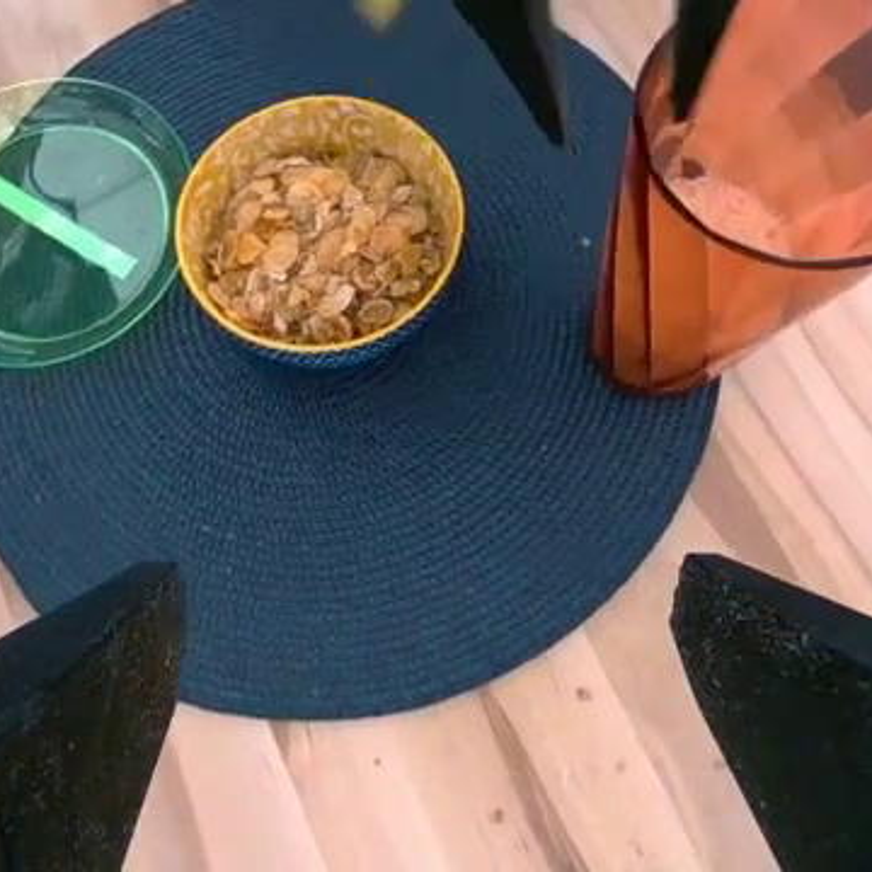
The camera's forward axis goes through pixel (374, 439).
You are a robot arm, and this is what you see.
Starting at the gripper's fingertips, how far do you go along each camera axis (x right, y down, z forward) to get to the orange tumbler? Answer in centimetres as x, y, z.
[14.2, -10.8, 17.7]
